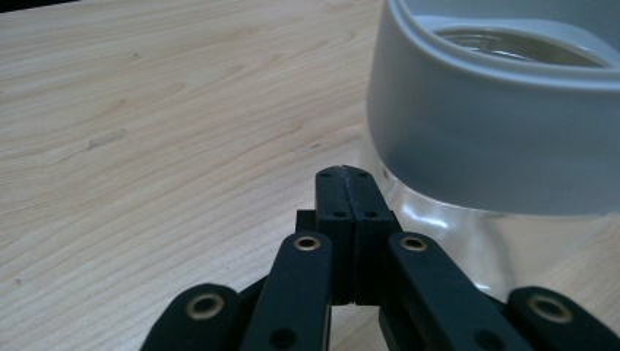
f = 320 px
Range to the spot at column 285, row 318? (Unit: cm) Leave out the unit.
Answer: 5.2
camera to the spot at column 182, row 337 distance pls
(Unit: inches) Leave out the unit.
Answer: 2.0
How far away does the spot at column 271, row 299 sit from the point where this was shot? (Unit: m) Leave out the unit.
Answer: 0.056
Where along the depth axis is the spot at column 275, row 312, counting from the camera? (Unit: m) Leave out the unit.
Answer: 0.054
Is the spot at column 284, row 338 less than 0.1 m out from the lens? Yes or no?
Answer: yes
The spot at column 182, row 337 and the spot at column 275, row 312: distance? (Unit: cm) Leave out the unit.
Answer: 1.5
